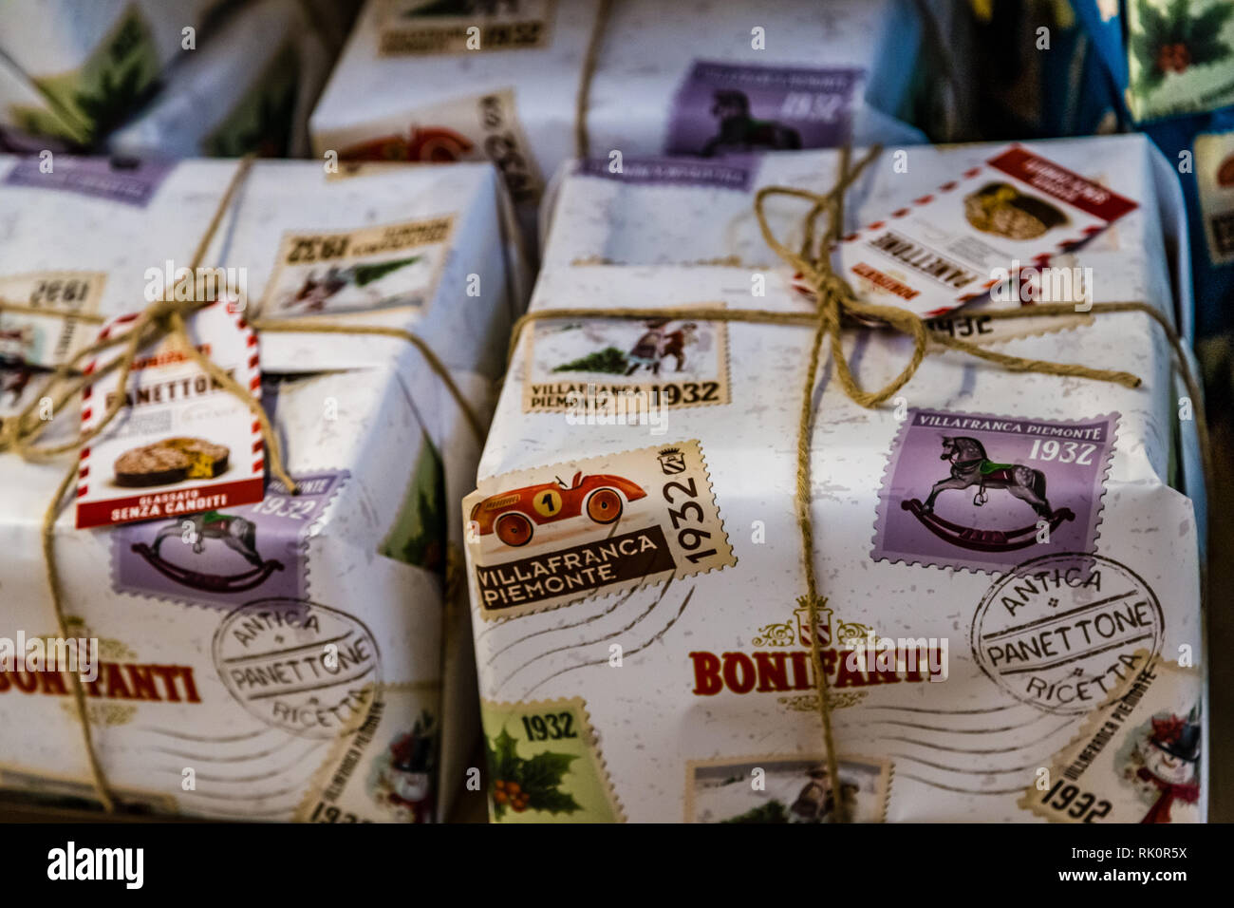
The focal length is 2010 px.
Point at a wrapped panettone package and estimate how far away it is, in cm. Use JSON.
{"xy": [907, 506], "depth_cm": 51.6}
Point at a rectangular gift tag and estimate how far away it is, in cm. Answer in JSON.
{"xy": [978, 233], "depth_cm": 59.8}
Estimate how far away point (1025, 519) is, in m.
0.51
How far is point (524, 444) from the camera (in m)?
0.55
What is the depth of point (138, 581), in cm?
54.8
